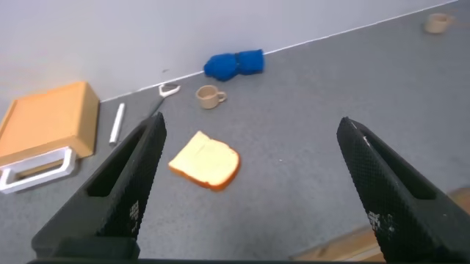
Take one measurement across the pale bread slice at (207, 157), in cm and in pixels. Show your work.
Actual size ≈ 10.2 cm
Edge pixels: (195, 182), (216, 140)
Size in the image = √((216 − 195)² + (182 − 140)²) = 47 px
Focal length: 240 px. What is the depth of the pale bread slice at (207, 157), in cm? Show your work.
Depth = focal length × actual size / size in the image = 240 × 10.2 / 47 = 52.1 cm
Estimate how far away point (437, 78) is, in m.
0.592
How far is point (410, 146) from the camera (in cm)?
47.8
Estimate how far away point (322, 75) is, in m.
0.655
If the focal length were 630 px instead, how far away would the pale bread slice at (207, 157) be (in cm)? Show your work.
Depth = focal length × actual size / size in the image = 630 × 10.2 / 47 = 136.7 cm
